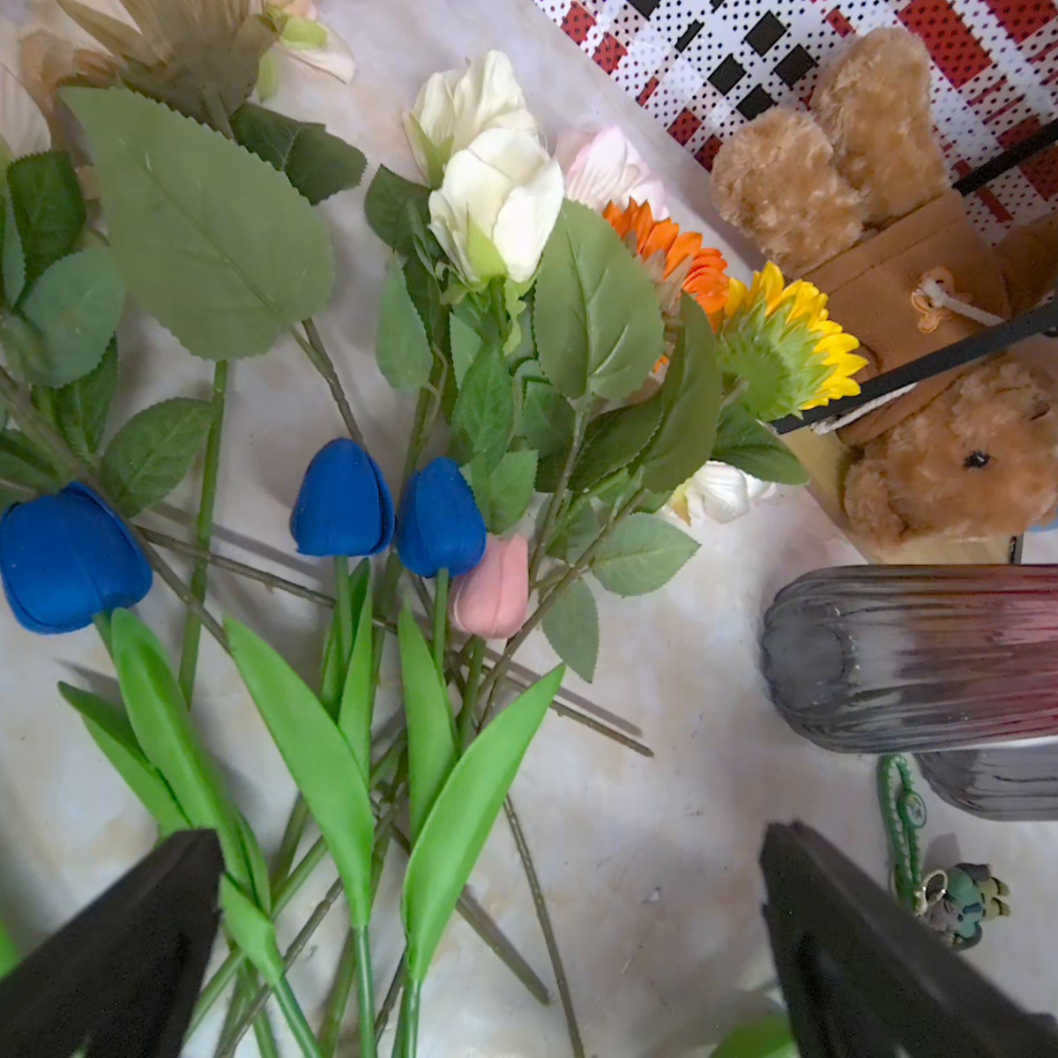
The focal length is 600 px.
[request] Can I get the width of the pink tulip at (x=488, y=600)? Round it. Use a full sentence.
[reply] To fit around the pink tulip at (x=488, y=600), the fingers should spread 3cm.
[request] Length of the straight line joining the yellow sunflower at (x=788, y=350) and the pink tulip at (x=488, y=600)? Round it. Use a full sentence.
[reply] Measured in 3D, the distance from the yellow sunflower at (x=788, y=350) to the pink tulip at (x=488, y=600) is 21cm.
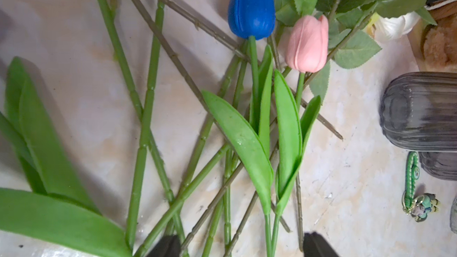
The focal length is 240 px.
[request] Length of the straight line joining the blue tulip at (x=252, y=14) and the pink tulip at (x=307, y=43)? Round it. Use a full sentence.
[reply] Measured in 3D, the distance from the blue tulip at (x=252, y=14) to the pink tulip at (x=307, y=43) is 5cm.
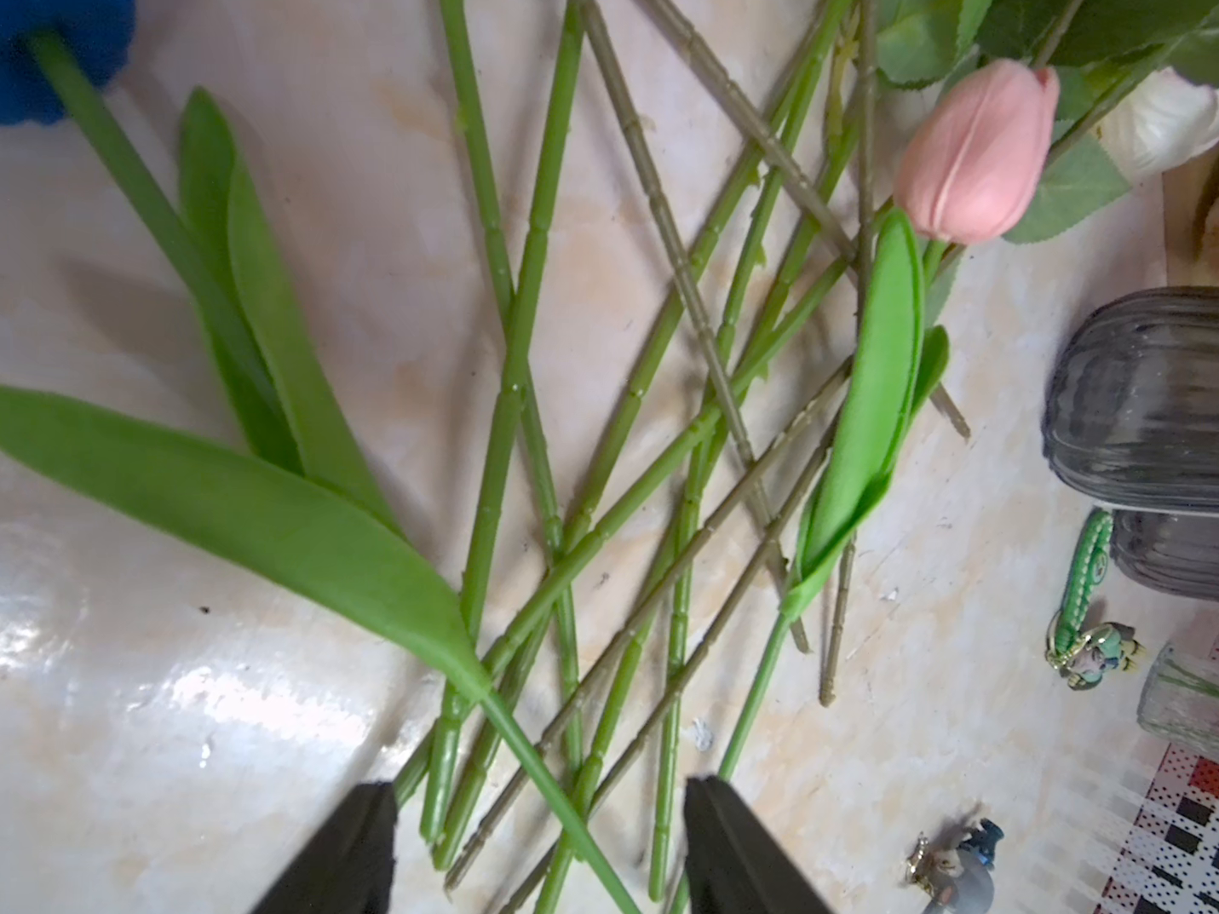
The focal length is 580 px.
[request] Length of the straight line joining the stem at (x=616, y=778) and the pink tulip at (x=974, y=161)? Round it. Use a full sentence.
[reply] Measured in 3D, the distance from the stem at (x=616, y=778) to the pink tulip at (x=974, y=161) is 19cm.
